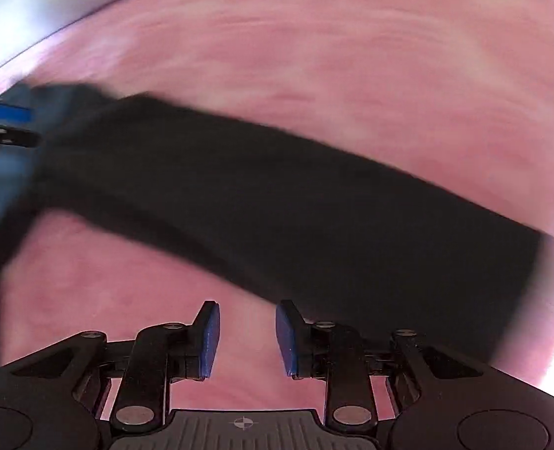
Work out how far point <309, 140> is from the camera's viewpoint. 259mm.
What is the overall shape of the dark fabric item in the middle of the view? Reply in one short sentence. It is a long, roughly rectangular strip that lies diagonally.
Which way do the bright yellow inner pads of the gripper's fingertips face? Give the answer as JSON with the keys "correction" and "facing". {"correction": "The inner pads are blue, not bright yellow", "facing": "toward each other"}
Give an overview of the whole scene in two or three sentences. A blurry close view looks onto a mottled pink surface that appears soft, with a long piece of black cloth lying diagonally across it. Some blue-grey material shows at the left edge. The two fingers of a black gripper reach in from the bottom.
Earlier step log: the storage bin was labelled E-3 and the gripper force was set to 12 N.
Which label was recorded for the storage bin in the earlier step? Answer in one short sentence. The storage bin was labelled E-3.
